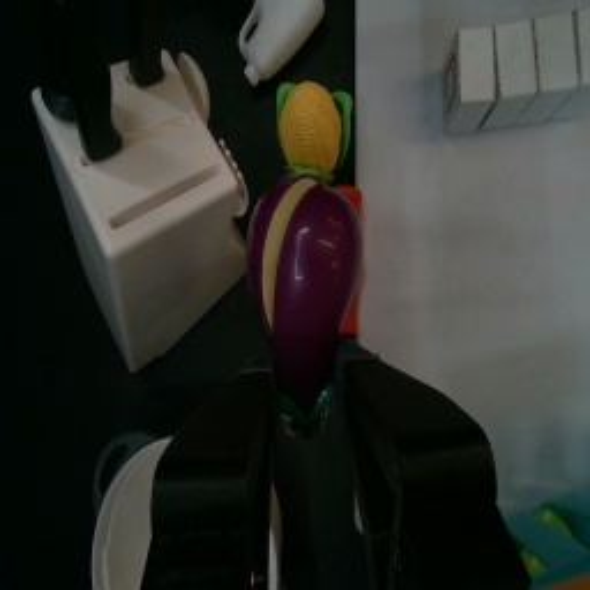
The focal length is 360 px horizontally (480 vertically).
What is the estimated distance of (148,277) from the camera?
0.598 feet

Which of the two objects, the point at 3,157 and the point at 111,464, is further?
the point at 3,157

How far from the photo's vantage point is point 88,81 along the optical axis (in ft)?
0.433

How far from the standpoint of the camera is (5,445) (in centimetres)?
29.5

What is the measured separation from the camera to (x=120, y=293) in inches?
6.85

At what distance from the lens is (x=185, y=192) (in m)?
0.167

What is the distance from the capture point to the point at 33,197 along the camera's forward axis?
304 millimetres

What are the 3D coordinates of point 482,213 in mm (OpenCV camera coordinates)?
(132, -45, 254)

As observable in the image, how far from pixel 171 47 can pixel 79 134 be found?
17.6cm

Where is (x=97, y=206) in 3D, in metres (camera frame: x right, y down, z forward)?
(-0.083, -0.029, 0.150)

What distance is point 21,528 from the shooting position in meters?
0.289

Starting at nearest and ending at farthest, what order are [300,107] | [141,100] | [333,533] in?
[141,100] → [300,107] → [333,533]

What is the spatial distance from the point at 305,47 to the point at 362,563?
0.293 metres

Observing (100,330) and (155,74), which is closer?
(155,74)

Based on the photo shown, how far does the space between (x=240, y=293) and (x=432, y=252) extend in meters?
0.143

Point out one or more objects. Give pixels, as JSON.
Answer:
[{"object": "purple eggplant", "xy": [305, 254]}]

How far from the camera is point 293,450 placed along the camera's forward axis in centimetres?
26.8

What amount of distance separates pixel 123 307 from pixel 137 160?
0.192 ft
